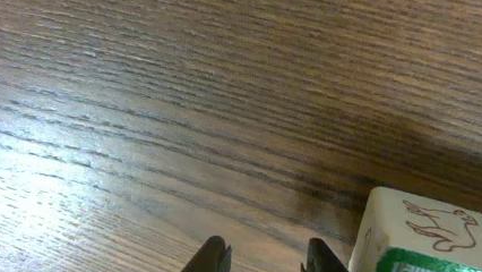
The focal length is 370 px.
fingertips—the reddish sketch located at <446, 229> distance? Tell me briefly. The reddish sketch located at <446, 229> lies roughly 4.4 centimetres from the fingertips.
